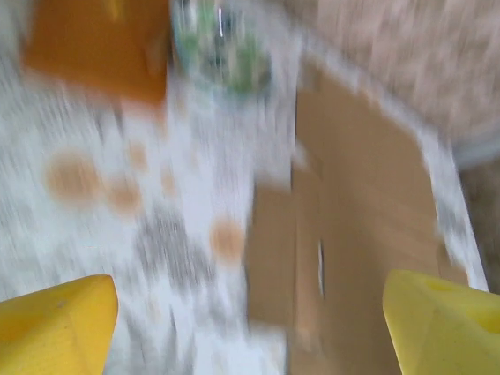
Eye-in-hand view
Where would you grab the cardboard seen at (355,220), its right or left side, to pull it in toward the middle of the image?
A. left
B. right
A. left
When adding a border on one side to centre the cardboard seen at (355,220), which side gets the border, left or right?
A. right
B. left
A. right
